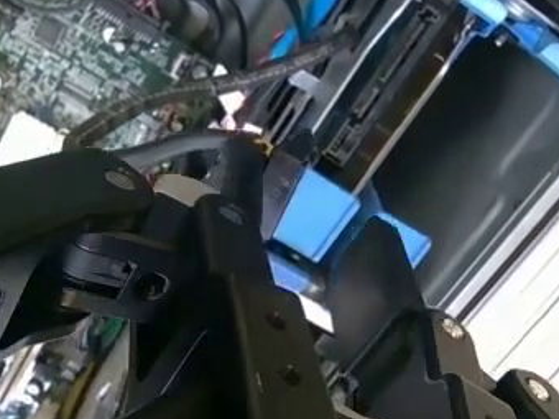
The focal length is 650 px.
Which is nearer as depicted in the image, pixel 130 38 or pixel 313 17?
pixel 313 17

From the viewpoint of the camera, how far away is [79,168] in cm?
10.8

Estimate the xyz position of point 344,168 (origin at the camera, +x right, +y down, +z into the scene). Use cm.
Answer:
(2.1, -1.3, 21.6)

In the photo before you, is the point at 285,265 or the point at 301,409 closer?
the point at 301,409

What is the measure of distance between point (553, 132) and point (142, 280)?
0.16 m

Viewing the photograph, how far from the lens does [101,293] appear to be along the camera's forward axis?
112 mm

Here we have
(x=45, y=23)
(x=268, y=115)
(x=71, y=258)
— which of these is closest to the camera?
(x=71, y=258)

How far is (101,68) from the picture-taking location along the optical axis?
1.090ft

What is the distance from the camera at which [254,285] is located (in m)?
0.10

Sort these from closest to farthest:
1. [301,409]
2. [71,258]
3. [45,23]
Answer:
[301,409] < [71,258] < [45,23]

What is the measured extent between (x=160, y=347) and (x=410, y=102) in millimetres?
128

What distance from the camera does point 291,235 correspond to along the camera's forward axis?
0.717 feet

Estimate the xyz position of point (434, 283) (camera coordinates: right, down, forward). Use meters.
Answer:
(0.056, 0.027, 0.234)

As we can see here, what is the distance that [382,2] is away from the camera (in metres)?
0.21

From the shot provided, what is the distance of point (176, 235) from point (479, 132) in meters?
0.18

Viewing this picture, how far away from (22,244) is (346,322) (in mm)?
80

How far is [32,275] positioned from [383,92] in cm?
13.5

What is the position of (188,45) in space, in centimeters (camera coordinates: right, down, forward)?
(-4.6, -8.3, 33.3)

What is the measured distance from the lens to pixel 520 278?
39.7 centimetres

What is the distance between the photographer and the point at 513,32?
0.22 m

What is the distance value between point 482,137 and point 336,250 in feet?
0.27

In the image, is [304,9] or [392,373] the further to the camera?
[304,9]

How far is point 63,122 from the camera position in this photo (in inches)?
13.45
